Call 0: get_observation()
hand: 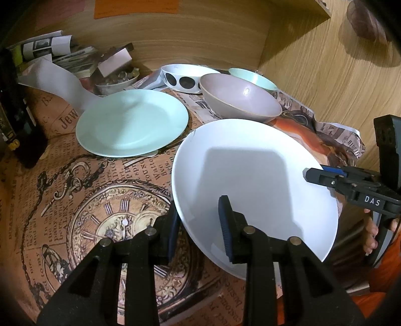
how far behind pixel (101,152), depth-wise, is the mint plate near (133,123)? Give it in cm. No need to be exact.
By about 6 cm.
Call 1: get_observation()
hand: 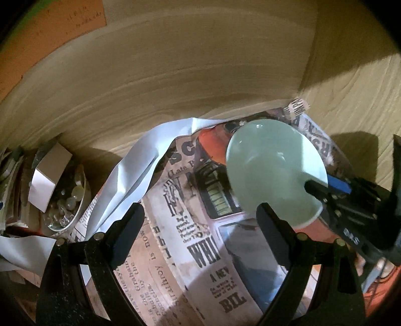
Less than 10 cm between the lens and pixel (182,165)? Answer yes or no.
no
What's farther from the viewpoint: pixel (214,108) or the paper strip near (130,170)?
It's pixel (214,108).
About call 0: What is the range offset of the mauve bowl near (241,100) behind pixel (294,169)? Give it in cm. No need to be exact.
The mauve bowl near (241,100) sits 12 cm further back.
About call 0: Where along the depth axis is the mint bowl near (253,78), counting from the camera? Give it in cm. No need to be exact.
About 41 cm from the camera.
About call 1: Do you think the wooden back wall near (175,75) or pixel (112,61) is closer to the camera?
Pixel (112,61) is closest.
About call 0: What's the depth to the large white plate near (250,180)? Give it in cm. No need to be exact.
Depth: 17 cm.
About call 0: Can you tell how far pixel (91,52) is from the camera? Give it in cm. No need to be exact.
18 cm from the camera.
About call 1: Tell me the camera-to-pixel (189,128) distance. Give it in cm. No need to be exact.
Estimated at 24 cm.
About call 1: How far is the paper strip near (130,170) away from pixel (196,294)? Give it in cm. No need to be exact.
Roughly 17 cm in a straight line.
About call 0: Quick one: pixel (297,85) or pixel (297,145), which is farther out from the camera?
pixel (297,85)
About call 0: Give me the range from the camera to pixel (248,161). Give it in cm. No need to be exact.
Estimated at 18 cm.
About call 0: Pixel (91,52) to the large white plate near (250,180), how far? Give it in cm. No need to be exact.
Close to 34 cm.
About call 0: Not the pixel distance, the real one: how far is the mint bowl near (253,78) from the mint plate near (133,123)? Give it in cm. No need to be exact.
Roughly 38 cm in a straight line.
